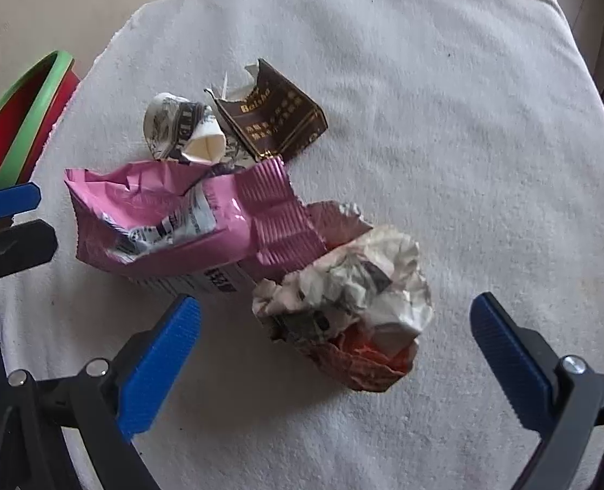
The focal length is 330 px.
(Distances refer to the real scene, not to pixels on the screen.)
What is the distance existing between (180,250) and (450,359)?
13.9cm

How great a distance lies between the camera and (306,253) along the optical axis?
0.143 m

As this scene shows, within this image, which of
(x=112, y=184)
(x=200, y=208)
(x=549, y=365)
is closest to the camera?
(x=549, y=365)

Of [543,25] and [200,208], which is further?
[543,25]

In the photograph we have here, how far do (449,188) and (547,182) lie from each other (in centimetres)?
6.9

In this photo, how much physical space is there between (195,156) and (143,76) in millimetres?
191

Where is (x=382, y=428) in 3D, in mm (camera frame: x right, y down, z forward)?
(38, 94, 147)

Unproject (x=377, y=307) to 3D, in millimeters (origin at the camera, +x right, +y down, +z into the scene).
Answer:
(25, 22, 110)

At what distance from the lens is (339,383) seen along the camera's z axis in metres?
0.159

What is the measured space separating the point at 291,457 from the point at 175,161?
16.8 centimetres

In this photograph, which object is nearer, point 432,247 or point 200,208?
point 200,208

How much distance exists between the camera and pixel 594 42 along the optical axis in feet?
2.172

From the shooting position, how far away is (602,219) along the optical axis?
0.146 meters

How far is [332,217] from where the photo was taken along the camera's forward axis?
0.156 metres

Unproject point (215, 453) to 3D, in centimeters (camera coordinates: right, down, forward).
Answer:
(-5.2, 12.0, 15.9)

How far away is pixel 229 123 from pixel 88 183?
9.5 centimetres

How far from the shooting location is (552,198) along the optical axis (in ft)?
0.524

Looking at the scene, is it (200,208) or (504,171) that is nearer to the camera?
(200,208)

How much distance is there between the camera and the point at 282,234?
13.3 cm

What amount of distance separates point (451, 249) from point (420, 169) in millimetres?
53

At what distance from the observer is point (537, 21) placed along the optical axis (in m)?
0.204

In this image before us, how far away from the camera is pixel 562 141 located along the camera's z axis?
0.168m

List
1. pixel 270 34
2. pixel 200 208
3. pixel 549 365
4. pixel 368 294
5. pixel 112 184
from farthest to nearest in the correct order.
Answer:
pixel 270 34
pixel 112 184
pixel 200 208
pixel 368 294
pixel 549 365
